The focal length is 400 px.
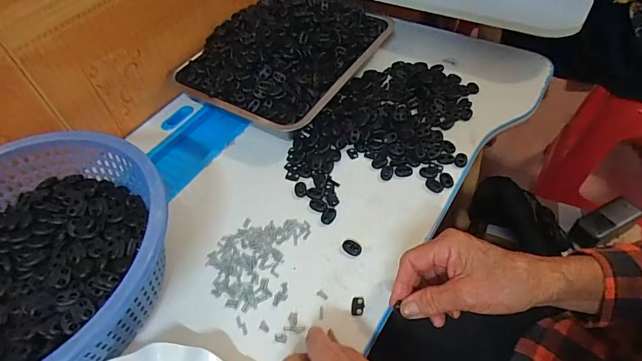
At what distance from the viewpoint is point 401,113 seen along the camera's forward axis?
54.2 centimetres

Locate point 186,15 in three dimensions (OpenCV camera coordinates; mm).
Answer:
(-203, -250, 597)

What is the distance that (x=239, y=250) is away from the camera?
0.440m

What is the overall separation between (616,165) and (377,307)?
1.309 metres

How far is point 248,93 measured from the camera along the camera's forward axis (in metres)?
0.541

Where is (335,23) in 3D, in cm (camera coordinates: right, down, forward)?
(2.2, -24.5, 61.6)

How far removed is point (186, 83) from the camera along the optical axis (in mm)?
564

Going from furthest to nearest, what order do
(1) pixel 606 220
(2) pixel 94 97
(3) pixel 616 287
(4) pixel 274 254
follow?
(1) pixel 606 220 → (2) pixel 94 97 → (4) pixel 274 254 → (3) pixel 616 287

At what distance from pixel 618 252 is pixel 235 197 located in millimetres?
392

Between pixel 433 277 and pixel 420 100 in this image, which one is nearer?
pixel 433 277

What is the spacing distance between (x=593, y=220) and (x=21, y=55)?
0.972 m

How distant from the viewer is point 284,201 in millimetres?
481

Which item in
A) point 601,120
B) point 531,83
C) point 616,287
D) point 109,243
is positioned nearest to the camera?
point 616,287

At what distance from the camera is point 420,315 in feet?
1.133

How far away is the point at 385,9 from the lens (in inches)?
27.00

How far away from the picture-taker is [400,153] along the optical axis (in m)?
0.507

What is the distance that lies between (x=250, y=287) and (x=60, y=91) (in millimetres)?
326

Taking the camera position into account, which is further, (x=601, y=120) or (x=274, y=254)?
(x=601, y=120)

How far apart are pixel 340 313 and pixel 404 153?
22.2cm

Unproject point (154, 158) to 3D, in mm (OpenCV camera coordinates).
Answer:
(-233, -31, 553)

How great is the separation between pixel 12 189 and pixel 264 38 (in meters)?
0.362

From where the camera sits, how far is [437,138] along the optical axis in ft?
1.716

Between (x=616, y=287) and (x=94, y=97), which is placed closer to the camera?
(x=616, y=287)
